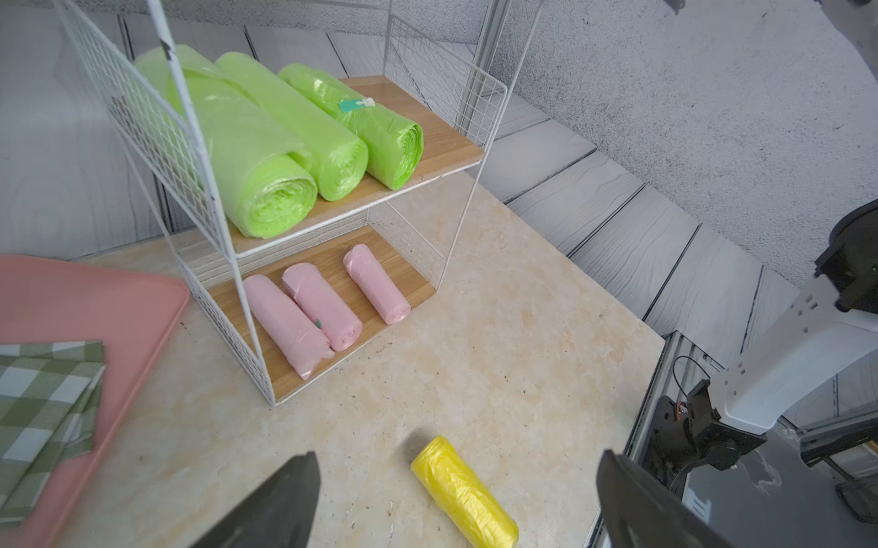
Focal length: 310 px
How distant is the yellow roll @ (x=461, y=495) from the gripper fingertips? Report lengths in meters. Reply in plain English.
Close to 0.288 m.
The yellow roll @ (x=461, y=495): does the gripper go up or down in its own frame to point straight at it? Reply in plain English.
It's down.
